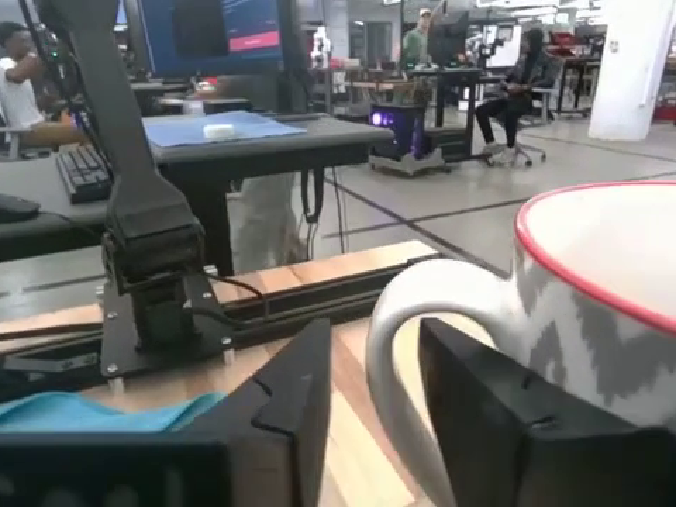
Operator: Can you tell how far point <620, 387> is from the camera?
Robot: 6.8 cm
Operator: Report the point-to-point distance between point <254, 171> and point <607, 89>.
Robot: 564.3 cm
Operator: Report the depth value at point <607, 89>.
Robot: 516.3 cm
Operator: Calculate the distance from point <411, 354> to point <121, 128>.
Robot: 35.2 cm
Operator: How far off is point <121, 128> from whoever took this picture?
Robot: 41.3 cm
